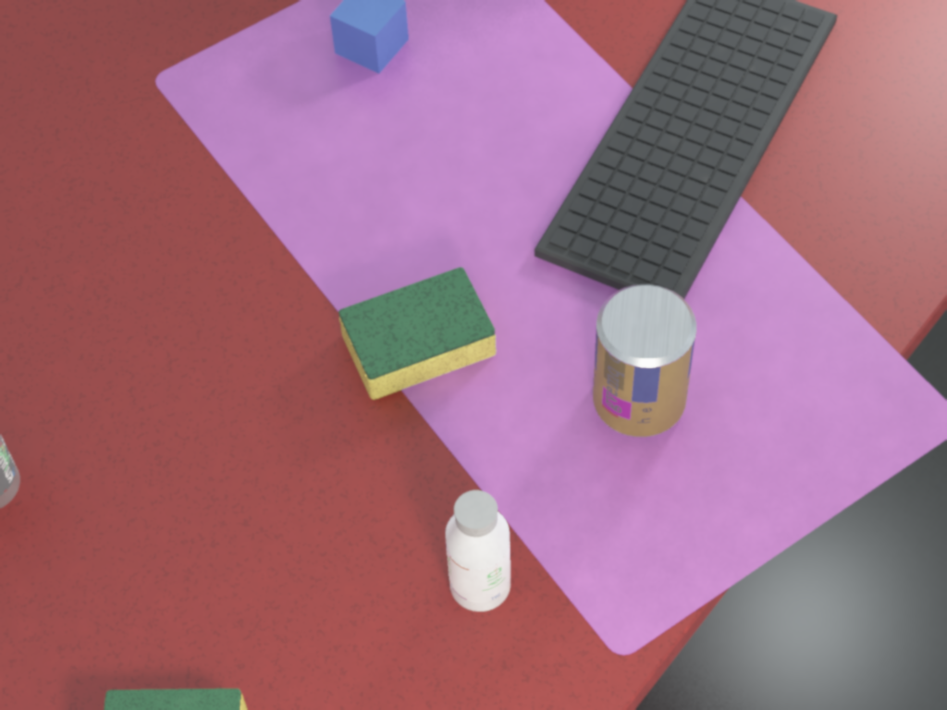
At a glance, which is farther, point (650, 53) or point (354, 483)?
point (650, 53)

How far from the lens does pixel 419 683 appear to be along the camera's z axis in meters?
1.28

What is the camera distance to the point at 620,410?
1.36m

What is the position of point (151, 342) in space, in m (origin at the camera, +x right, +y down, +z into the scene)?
(-0.263, -0.010, 1.449)

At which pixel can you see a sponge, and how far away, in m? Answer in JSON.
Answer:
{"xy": [417, 332], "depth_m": 1.403}

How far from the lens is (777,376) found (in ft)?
4.64

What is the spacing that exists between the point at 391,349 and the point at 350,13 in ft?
1.16

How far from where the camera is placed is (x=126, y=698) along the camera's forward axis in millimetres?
1240

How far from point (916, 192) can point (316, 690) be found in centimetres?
66.2

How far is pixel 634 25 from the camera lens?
162.5 cm

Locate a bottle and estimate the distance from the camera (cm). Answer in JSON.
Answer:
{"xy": [478, 552], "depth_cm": 123.7}

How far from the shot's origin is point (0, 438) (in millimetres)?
1333

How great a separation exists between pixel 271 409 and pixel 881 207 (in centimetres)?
54.2

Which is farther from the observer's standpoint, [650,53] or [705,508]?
[650,53]

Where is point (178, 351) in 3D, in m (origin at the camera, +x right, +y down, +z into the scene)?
(-0.240, -0.003, 1.443)

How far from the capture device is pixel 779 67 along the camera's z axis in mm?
1569

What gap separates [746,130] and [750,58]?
0.08m

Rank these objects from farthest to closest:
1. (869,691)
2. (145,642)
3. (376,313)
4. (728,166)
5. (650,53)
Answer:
1. (869,691)
2. (650,53)
3. (728,166)
4. (376,313)
5. (145,642)

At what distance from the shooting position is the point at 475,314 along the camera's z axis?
1411mm
